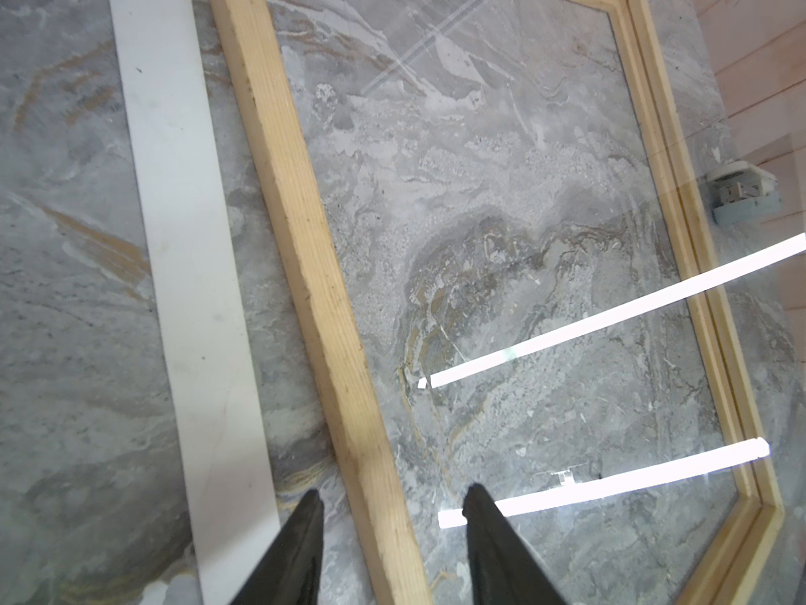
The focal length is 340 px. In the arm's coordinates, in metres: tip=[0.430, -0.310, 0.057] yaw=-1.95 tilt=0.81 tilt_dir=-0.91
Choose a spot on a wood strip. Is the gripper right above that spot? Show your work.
Wood strip: at (244, 23)
Going straight down, the gripper lands at: (352, 484)
Offset right in the picture ≈ -0.047 m
Offset up in the picture ≈ 0.153 m
Picture right, in the arm's axes = (cos(yaw), sin(yaw)) = (cos(-1.95), sin(-1.95)) = (-0.370, -0.929)
Picture up, in the arm's axes = (-sin(yaw), cos(yaw)) = (0.929, -0.370)
Move = offset right × picture right + offset up × picture up = -0.047 × (-0.370, -0.929) + 0.153 × (0.929, -0.370) = (0.160, -0.013) m
Target = tip + move = (0.430, -0.310) + (0.160, -0.013) = (0.590, -0.323) m
Length of the move = √(0.160² + (-0.013)²) = 0.161 m
Lined up (within 0.02 m)? 0.161 ≥ 0.02, so no
